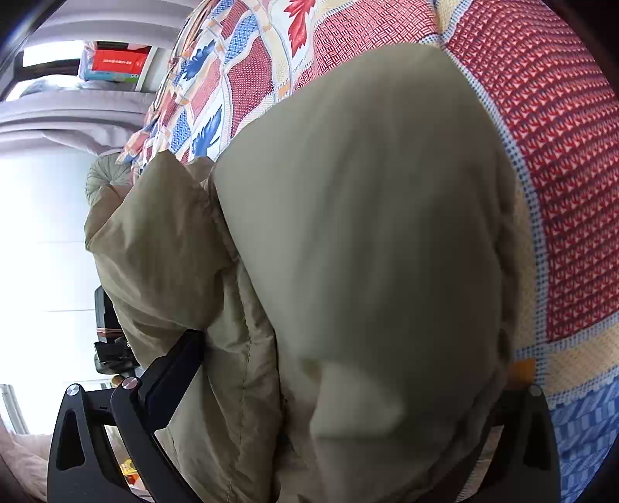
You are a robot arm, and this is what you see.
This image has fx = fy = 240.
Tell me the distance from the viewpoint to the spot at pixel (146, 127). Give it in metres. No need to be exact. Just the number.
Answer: 0.66
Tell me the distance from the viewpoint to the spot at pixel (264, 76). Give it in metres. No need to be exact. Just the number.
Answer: 0.20
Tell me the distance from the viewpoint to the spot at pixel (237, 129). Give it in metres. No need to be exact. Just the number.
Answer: 0.23
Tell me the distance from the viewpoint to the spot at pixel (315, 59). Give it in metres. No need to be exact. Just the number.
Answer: 0.14
